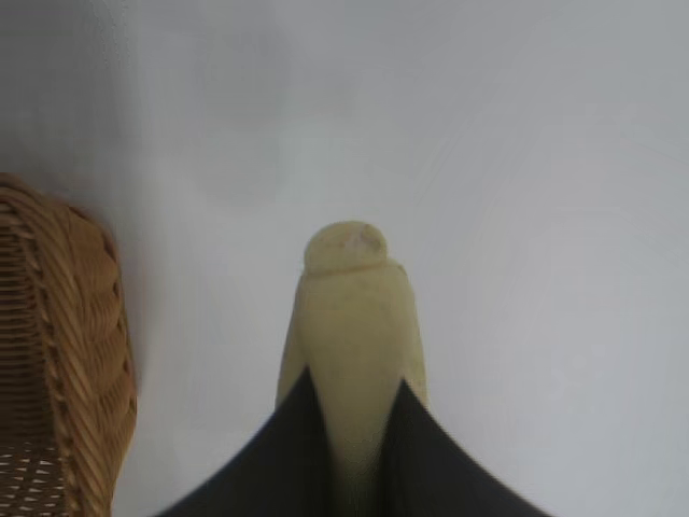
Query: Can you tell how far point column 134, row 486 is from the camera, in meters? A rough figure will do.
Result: Roughly 0.33 m from the viewpoint.
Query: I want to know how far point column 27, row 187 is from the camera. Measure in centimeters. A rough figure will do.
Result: About 20 cm.
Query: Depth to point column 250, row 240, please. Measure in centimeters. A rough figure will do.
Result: The depth is 28 cm.
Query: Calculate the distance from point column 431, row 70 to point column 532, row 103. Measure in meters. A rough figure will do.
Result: It's about 0.05 m.
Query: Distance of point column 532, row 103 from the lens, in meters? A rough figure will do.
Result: About 0.26 m from the camera.
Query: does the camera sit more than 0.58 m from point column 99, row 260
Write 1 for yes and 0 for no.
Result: 0
